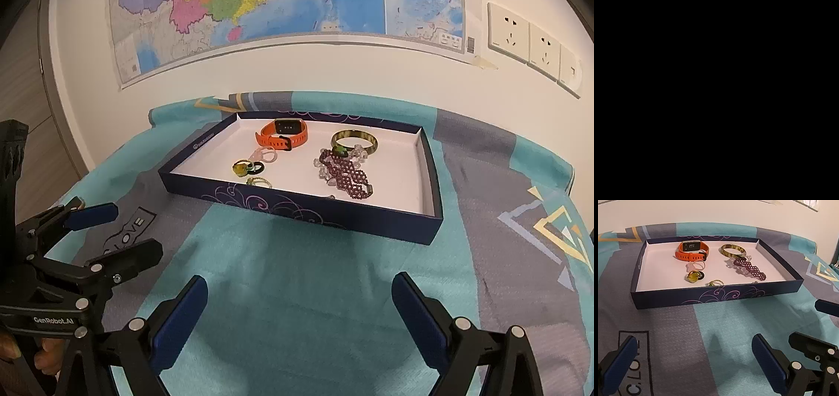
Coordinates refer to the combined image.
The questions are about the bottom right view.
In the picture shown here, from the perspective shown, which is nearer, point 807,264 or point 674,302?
point 674,302

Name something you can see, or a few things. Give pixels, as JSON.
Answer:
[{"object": "green-brown bangle", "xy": [732, 251]}, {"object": "yellow-stone ring", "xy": [693, 276]}]

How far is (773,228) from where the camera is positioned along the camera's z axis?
449 millimetres

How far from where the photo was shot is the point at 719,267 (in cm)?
27.4

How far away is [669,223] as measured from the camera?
338 mm

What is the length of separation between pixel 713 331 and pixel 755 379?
0.257 feet

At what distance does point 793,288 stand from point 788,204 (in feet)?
1.223

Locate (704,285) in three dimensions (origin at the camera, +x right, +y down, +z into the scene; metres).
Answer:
(-0.023, -0.020, 0.230)

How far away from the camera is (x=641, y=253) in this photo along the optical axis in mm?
231

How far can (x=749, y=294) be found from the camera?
0.219 metres

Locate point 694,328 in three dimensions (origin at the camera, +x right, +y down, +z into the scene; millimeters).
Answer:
(-29, 38, 171)

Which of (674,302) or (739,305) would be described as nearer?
(674,302)

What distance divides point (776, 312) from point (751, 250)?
214mm

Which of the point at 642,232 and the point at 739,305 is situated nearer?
the point at 739,305

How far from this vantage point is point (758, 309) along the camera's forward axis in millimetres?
213

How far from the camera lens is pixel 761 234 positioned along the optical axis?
43.2 centimetres

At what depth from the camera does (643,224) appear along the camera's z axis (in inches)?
12.40

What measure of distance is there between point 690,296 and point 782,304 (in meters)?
0.154
